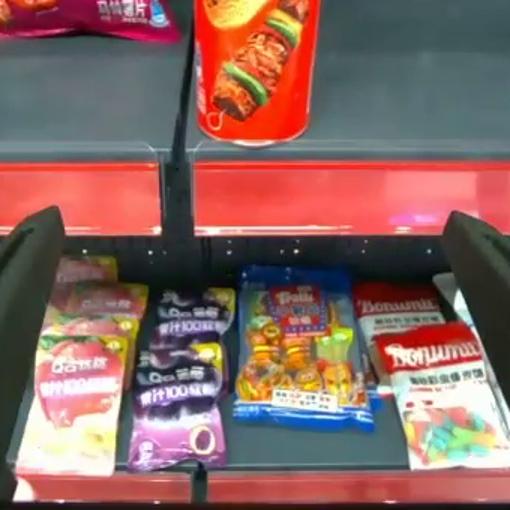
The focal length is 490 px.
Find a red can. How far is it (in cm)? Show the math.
Pixel: (257, 53)
Edge pixels: (198, 57), (314, 57)
Apparent size = 314 - 198 = 116 px
Real size ~ 5.8 cm
Distance = focal length * real size / apparent size = 490 * 5.8 / 116 = 24.5 cm
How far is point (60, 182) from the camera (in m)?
0.263
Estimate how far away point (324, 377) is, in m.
0.590
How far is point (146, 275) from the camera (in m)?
0.727
